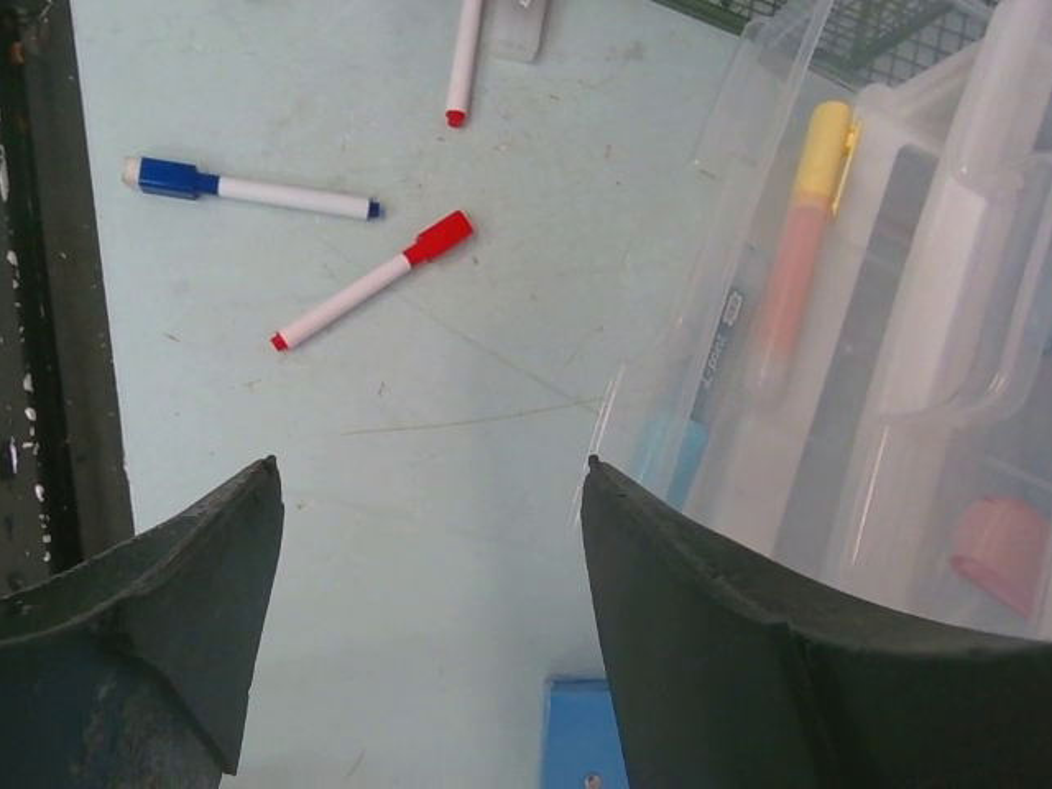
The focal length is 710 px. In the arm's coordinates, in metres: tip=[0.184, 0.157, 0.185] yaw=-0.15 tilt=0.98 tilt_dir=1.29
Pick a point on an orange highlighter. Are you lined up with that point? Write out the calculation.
Orange highlighter: at (830, 138)
Where the gripper would land if lowered vertically: (361, 462)
Offset right in the picture ~ 0.169 m
Offset up in the picture ~ 0.122 m
Picture right, in the arm's axes = (cos(yaw), sin(yaw)) = (cos(-0.15), sin(-0.15)) = (0.989, -0.149)
Picture up, in the arm's axes = (-sin(yaw), cos(yaw)) = (0.149, 0.989)
Move = offset right * picture right + offset up * picture up = 0.169 * (0.989, -0.149) + 0.122 * (0.149, 0.989) = (0.185, 0.095) m
Goal = tip + move = (0.184, 0.157) + (0.185, 0.095) = (0.369, 0.252) m
Length of the move = sqrt(0.185**2 + 0.095**2) = 0.208 m
Lined up (within 0.02 m)? 0.208 >= 0.02, so no
